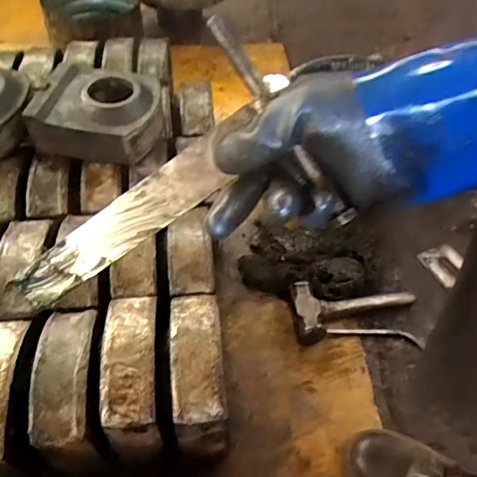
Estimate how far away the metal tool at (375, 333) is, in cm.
76.8
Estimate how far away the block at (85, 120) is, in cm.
76.0
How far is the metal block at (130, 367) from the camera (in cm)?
54.8
